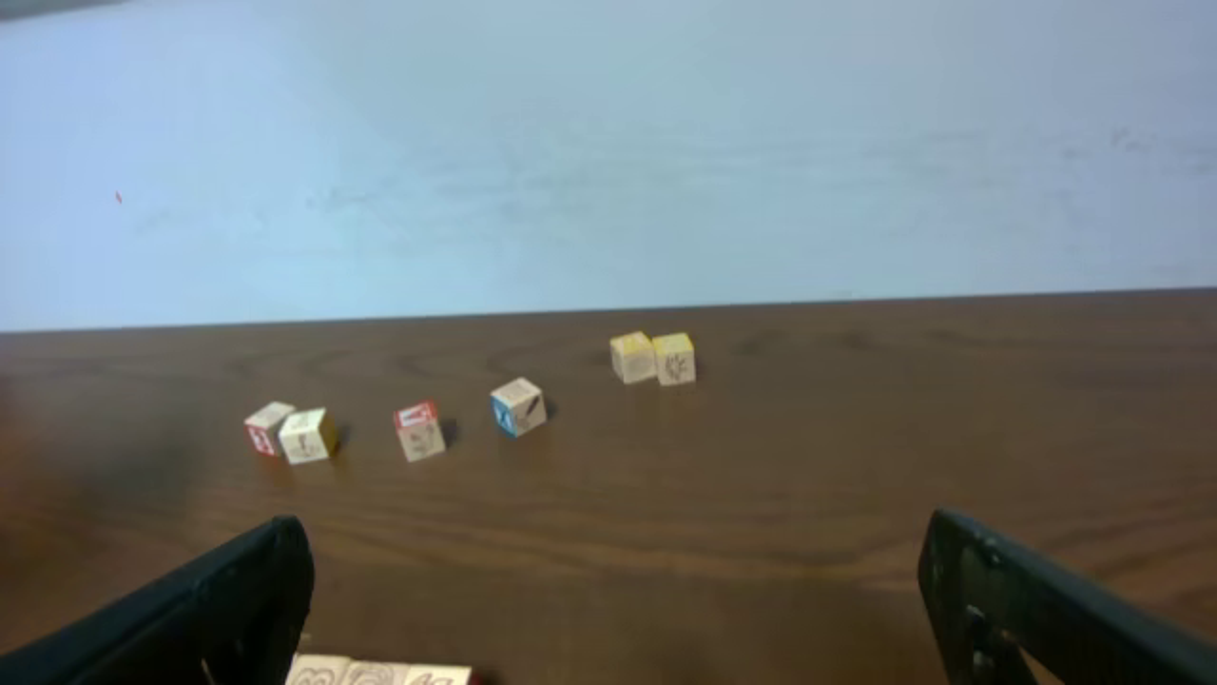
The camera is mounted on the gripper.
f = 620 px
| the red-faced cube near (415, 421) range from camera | 45 cm |
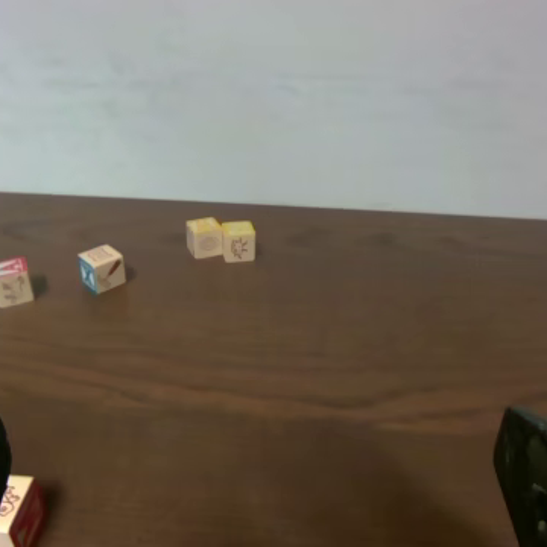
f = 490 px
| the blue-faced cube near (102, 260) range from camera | 42 cm |
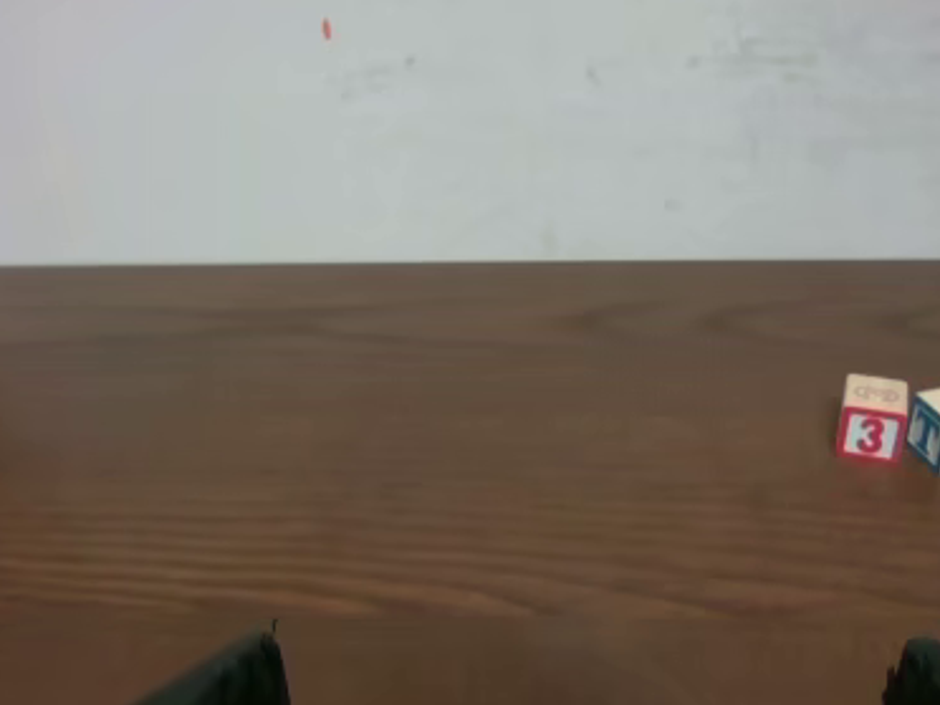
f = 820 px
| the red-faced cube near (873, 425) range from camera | 39 cm |
